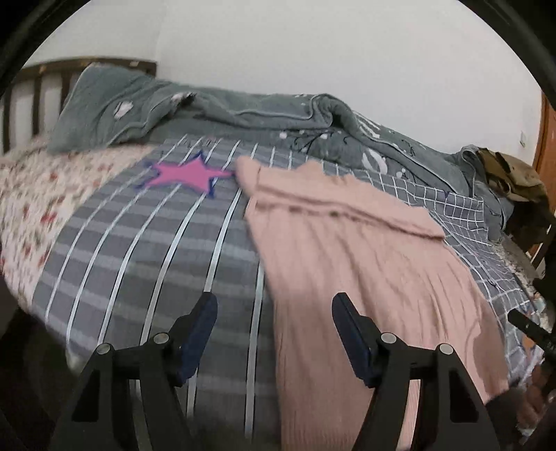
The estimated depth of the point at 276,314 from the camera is 15.6 cm.
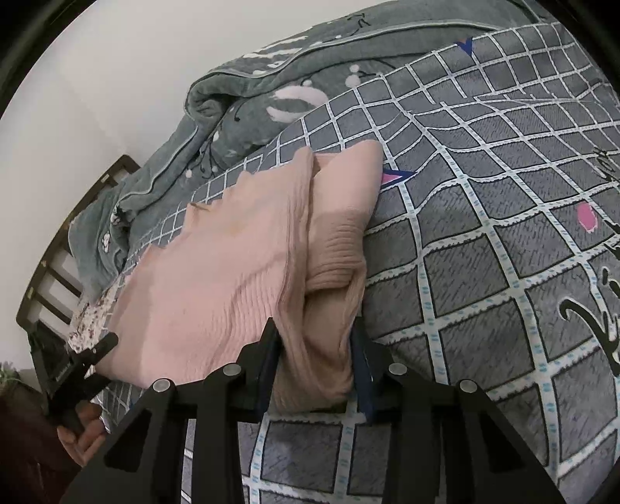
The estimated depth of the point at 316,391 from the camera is 9.3 cm.
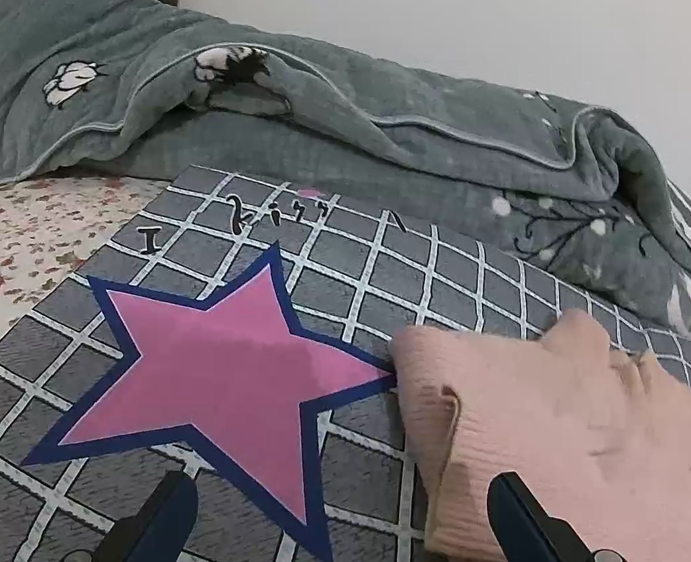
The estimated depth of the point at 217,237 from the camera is 26.4 cm.
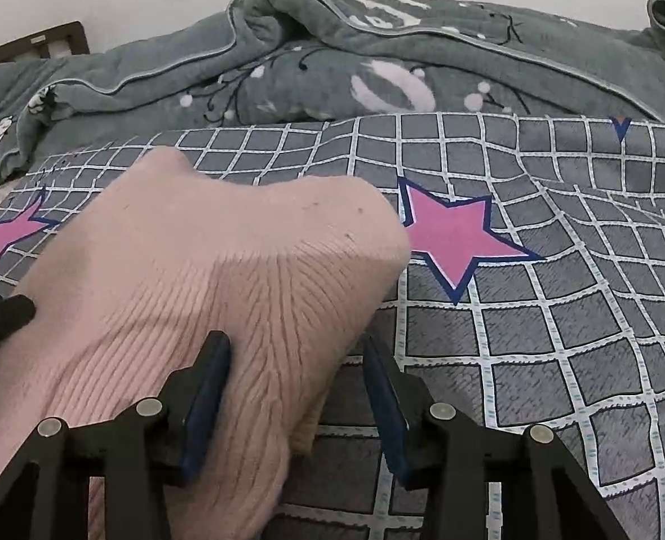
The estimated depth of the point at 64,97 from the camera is 37.8 cm.
